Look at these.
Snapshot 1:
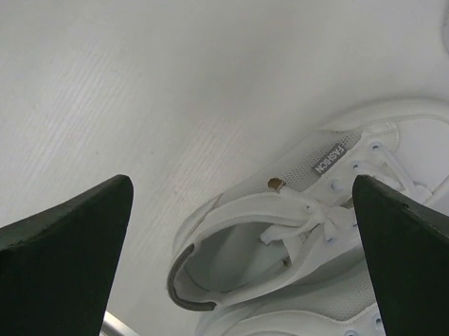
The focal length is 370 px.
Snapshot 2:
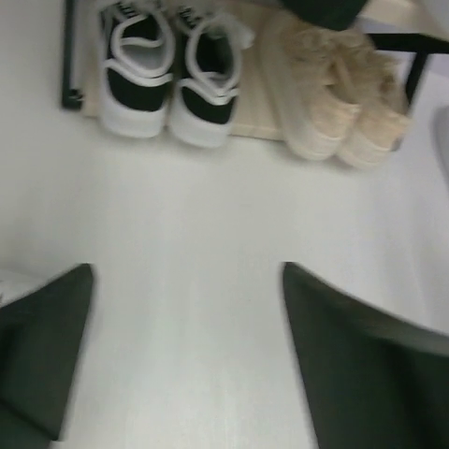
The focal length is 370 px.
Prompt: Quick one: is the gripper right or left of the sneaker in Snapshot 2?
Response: right

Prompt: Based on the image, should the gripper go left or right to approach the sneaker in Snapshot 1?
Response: right

